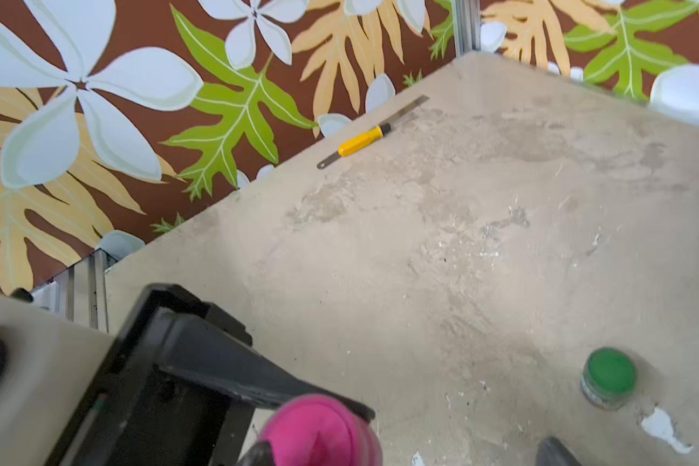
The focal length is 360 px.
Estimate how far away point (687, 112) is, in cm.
48.7
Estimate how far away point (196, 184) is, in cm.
58.3
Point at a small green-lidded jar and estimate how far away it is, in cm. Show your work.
Pixel: (608, 378)
Opposite edges: (599, 407), (618, 350)
Span in the image = sqrt((618 - 599)**2 + (407 - 350)**2) = 60 px
Actual span ~ 4.2 cm
Depth = focal length * actual span / span in the image = 360 * 4.2 / 60 = 25.2 cm
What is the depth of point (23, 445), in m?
0.113
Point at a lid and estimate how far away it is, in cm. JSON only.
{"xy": [310, 432], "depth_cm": 10.6}
